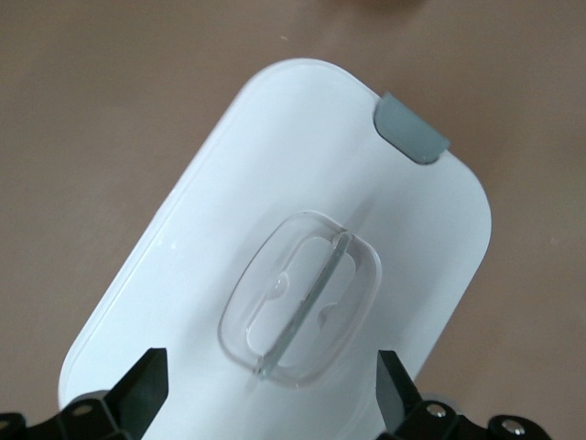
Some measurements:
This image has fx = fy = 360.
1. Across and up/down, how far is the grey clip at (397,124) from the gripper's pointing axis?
right: 9.2 centimeters, up: 13.1 centimeters
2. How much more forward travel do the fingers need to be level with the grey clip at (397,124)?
13.2 centimeters
